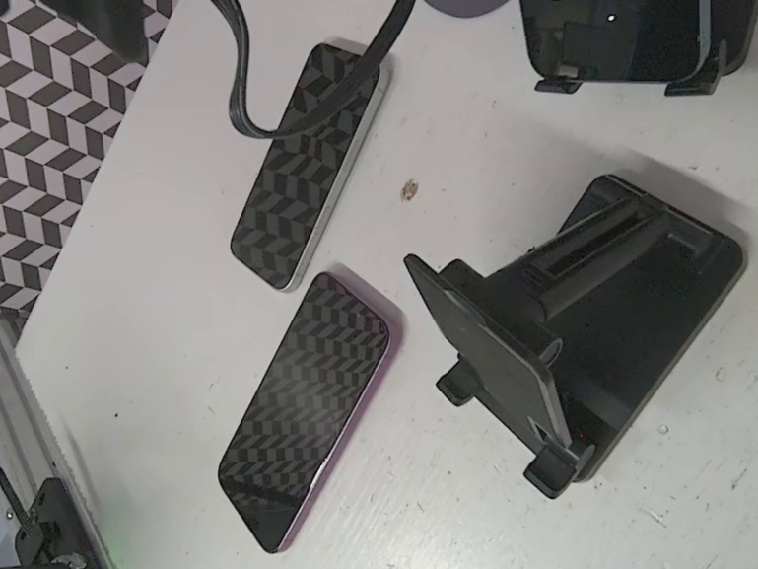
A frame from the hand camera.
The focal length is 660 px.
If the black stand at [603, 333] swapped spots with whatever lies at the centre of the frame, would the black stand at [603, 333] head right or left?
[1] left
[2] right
[1] left

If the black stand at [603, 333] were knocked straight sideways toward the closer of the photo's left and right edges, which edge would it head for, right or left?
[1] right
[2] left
[1] right

